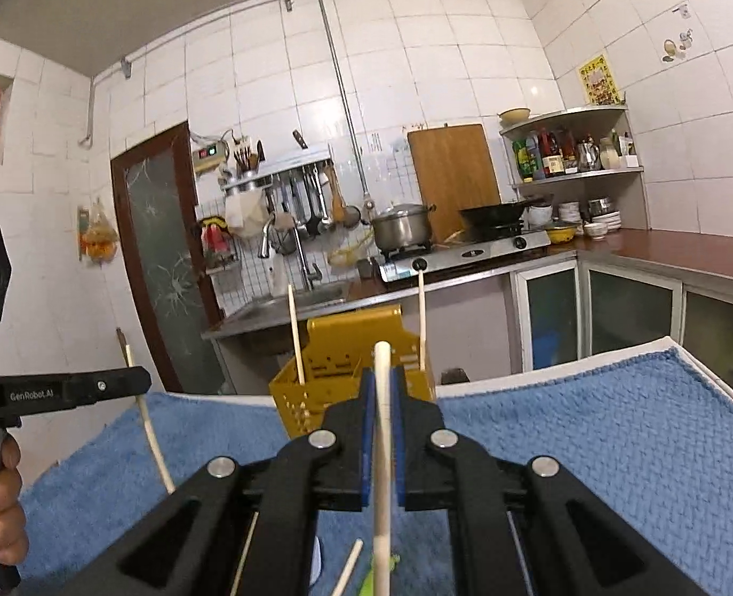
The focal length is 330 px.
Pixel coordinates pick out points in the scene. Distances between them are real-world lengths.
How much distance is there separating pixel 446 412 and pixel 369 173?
4.779 feet

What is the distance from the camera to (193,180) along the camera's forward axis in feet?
5.272

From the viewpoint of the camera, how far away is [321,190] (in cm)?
157.5

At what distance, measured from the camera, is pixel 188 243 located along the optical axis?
1689 mm

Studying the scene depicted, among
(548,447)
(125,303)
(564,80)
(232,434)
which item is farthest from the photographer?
(125,303)

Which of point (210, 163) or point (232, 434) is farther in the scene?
point (210, 163)

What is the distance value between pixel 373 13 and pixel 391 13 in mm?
113

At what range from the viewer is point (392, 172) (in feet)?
5.315

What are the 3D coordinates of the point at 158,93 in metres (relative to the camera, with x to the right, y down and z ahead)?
(-1.345, -1.282, 1.477)

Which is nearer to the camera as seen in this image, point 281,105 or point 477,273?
point 477,273

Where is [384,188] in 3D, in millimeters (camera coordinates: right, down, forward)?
(93, -568, 1635)

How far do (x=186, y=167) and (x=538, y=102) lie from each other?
2.129 m

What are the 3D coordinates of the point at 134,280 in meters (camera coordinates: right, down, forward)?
(-1.495, -0.099, 1.732)

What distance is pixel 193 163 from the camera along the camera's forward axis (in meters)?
1.567

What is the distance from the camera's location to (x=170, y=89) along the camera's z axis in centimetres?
147.8

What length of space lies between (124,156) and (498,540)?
7.877 feet

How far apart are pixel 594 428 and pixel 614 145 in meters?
1.567

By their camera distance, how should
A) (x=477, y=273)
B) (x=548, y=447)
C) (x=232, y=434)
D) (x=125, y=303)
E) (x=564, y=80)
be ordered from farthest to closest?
(x=125, y=303), (x=564, y=80), (x=477, y=273), (x=232, y=434), (x=548, y=447)

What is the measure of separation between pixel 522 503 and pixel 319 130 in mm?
1797

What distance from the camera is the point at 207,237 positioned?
1.626m

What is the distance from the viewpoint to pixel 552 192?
160.0cm

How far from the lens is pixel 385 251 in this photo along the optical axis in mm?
1349

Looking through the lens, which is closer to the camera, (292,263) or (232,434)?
(232,434)
